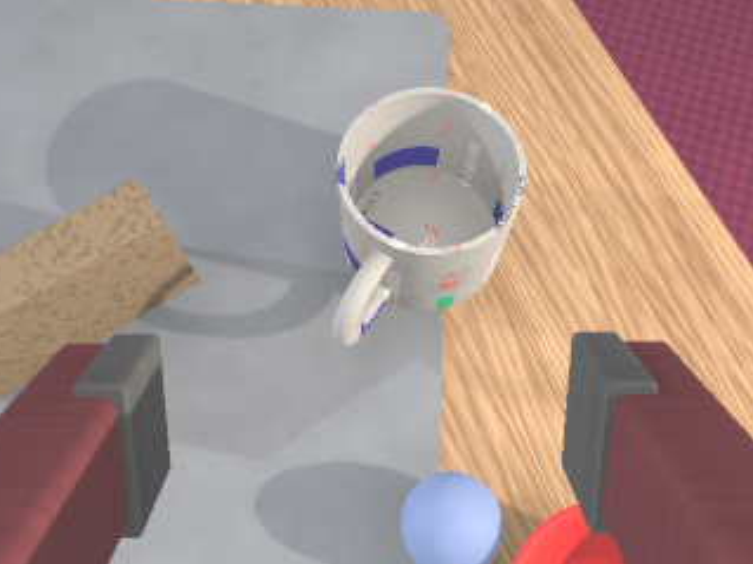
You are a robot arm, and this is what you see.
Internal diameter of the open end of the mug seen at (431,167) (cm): 7.6 centimeters
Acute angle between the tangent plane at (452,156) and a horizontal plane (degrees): 90°
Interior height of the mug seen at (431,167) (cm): 6.9 centimeters
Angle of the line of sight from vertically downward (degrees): 20°
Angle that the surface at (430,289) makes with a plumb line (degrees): 0°
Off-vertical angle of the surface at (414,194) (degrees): 90°
